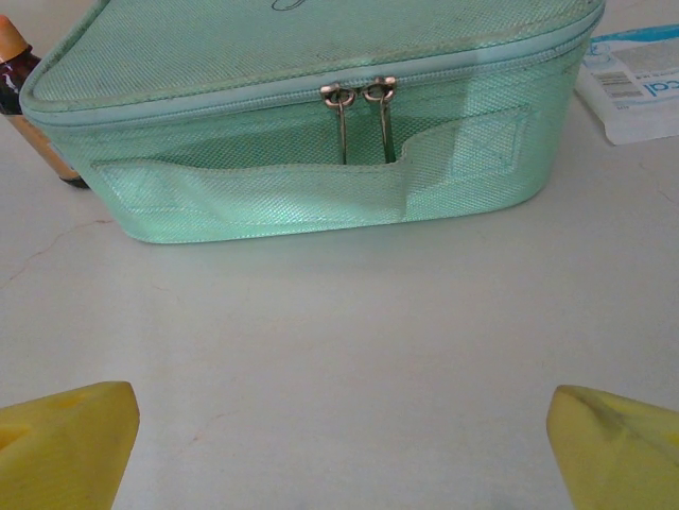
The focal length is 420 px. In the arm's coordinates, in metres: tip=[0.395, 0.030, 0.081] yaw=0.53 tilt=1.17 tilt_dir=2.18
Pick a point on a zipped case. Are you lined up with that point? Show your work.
Zipped case: pixel (319, 138)
Going straight down, the gripper lands at: (374, 473)
Offset right in the image: about -0.010 m
Offset up in the image: about 0.106 m
Image right, in the arm's axes = (cos(yaw), sin(yaw)) = (cos(0.53), sin(0.53)) = (0.863, 0.506)
Image up, in the arm's axes = (-sin(yaw), cos(yaw)) = (-0.506, 0.863)
Move = offset right * image right + offset up * image up = -0.010 * (0.863, 0.506) + 0.106 * (-0.506, 0.863) = (-0.062, 0.086) m
Target = tip + move = (0.395, 0.030) + (-0.062, 0.086) = (0.333, 0.116) m
Distance to move = sqrt((-0.062)^2 + 0.086^2) = 0.106 m
Lined up (within 0.02 m)? 0.106 >= 0.02, so no
